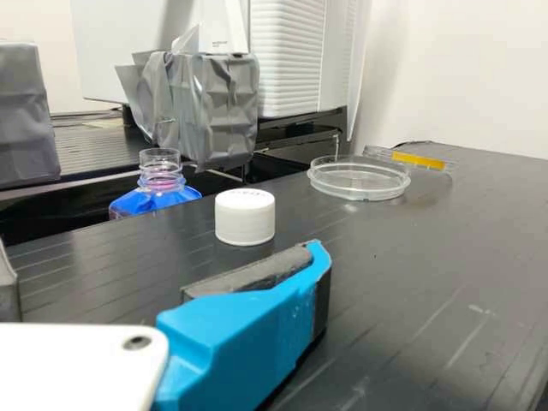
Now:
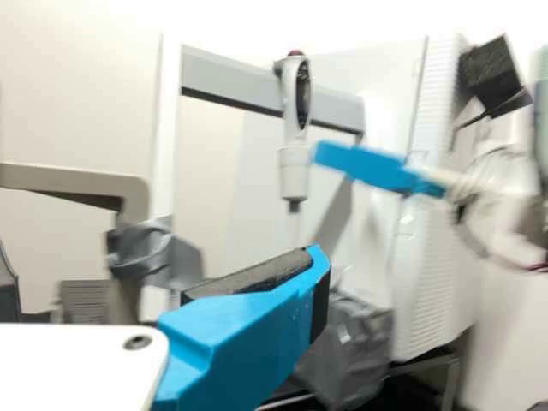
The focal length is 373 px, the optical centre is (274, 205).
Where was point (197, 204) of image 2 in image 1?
[40, 16]
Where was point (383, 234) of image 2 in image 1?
out of view
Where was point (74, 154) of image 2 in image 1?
out of view
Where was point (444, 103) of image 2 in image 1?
out of view
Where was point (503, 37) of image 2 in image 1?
out of view
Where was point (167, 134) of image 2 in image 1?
out of view
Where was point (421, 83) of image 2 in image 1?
out of view
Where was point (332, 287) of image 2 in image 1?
[189, 47]
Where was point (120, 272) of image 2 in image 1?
out of view
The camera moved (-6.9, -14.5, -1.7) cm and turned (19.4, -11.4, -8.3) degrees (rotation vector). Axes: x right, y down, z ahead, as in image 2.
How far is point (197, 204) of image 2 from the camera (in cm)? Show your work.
In image 1: (40, 16)
Lens distortion: small
Corrected for the turn = (40, 16) rotated by (-19.4, 11.4, 8.3) degrees = (167, 145)
Parallax in y = 145 − 204 = -59 px
Pixels from centre = 145 − 205 = -60 px
Depth = (focal length × move down − pixels from centre × move ahead) ÷ parallax = (373 × (-14.5) − (-60) × (-1.7)) ÷ (-59) = (-5408.5 − 102) ÷ (-59) = -5510.5 ÷ (-59) = 93.4 cm
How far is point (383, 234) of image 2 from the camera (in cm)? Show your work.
In image 1: out of view, so can't triangulate
Depth by eye ≈ 48.8 cm
